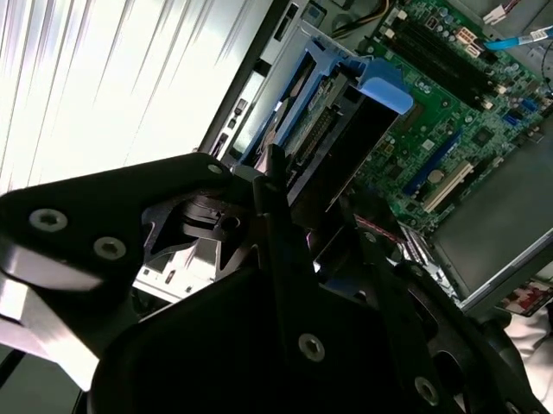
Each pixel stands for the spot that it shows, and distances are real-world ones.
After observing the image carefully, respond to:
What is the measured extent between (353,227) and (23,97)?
509 mm

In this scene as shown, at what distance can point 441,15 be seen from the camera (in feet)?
1.207

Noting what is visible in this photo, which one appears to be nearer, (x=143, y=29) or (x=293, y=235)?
(x=293, y=235)

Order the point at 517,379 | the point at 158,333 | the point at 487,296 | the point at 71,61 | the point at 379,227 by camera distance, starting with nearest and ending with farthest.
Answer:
the point at 158,333, the point at 517,379, the point at 379,227, the point at 487,296, the point at 71,61

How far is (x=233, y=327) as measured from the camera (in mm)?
71

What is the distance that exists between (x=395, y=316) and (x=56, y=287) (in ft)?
0.252

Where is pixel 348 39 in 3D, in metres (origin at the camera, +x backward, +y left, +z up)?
(-0.395, -0.085, 0.193)

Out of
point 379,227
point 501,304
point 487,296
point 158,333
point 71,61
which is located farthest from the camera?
point 501,304

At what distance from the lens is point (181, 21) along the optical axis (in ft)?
1.308

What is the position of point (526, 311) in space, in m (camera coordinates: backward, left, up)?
(-0.608, -0.452, -0.192)

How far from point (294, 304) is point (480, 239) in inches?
17.41

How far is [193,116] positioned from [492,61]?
0.365m

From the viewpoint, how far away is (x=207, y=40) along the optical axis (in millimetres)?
409

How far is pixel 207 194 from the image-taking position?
10.4 cm

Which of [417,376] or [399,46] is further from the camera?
[399,46]

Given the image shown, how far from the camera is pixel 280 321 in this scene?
70 millimetres

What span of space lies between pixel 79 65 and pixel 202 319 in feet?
1.543

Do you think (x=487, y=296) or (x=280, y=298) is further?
(x=487, y=296)

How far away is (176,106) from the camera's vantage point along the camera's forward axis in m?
0.450

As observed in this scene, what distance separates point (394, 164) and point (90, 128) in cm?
42.0

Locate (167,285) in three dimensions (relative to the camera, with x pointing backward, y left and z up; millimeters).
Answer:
(-614, 195, -146)

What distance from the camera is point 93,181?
8.2 centimetres

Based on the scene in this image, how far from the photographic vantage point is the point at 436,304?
0.110m
